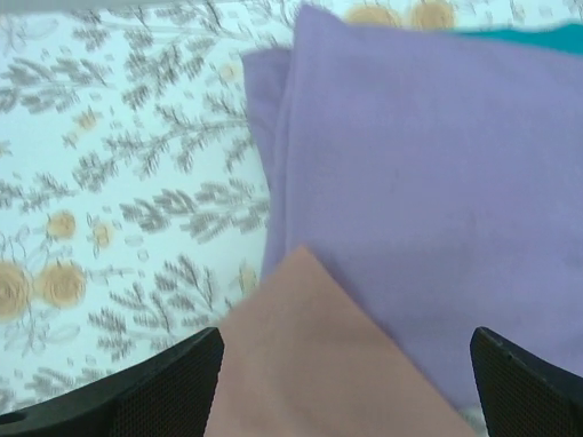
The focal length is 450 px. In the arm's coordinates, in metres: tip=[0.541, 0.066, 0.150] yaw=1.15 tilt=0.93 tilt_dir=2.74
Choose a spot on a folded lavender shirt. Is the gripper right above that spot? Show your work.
Folded lavender shirt: pixel (486, 206)
Spot straight below the gripper: (350, 326)
Gap right in the image ≈ 0.072 m
Gap up in the image ≈ 0.064 m
Image right, in the arm's axes = (cos(yaw), sin(yaw)) = (cos(1.15), sin(1.15)) = (0.408, 0.913)
Image up, in the arm's axes = (-sin(yaw), cos(yaw)) = (-0.913, 0.408)
Move = gap right · image right + gap up · image up = 0.072 · (0.408, 0.913) + 0.064 · (-0.913, 0.408) = (-0.029, 0.092) m
Target = tip + move = (0.541, 0.066) + (-0.029, 0.092) = (0.512, 0.158) m
Distance to move = √((-0.029)² + 0.092²) = 0.096 m
Lined up (within 0.02 m)? 0.096 ≥ 0.02, so no
